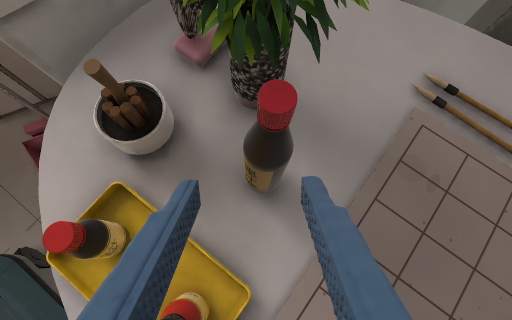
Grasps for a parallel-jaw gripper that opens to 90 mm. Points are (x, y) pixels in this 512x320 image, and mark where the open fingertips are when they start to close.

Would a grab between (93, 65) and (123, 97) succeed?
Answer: Yes

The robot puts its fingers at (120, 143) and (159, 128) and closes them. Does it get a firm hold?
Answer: No

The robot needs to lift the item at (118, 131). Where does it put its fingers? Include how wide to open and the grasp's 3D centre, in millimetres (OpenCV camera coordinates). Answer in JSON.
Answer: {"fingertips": [[91, 93], [121, 73]], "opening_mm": 40, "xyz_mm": [-167, -86, 319]}

